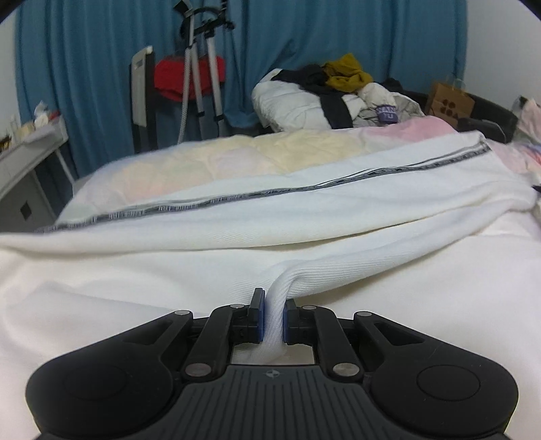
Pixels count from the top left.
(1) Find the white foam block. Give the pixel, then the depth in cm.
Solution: I can't spot any white foam block.
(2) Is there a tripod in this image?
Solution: Yes.
